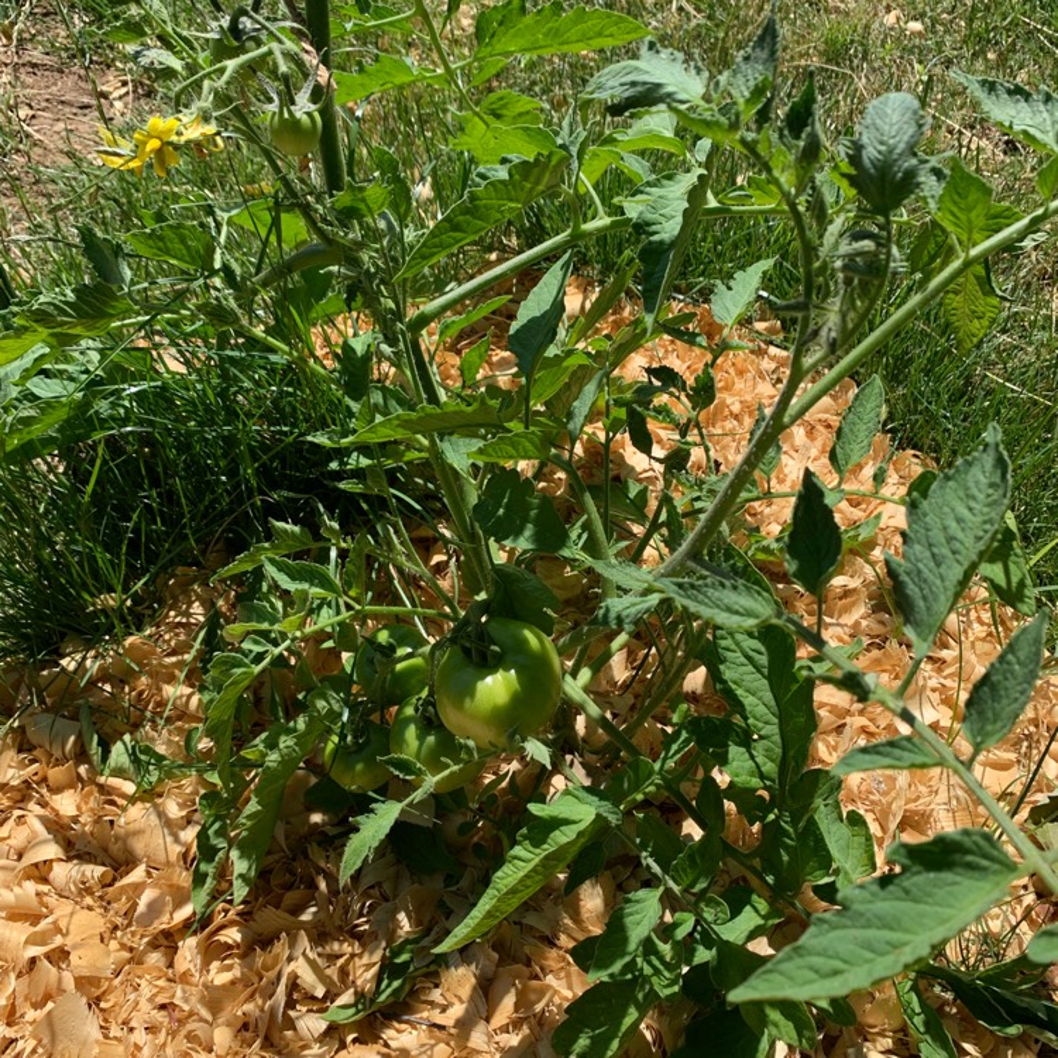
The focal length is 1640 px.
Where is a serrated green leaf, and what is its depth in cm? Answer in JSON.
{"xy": [889, 920], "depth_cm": 55.5}
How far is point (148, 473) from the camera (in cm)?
105.9
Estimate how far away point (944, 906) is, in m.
0.561
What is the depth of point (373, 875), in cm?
92.1
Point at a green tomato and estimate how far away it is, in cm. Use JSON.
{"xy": [500, 686], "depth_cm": 77.7}
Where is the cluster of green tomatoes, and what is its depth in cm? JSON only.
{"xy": [453, 707], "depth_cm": 79.0}
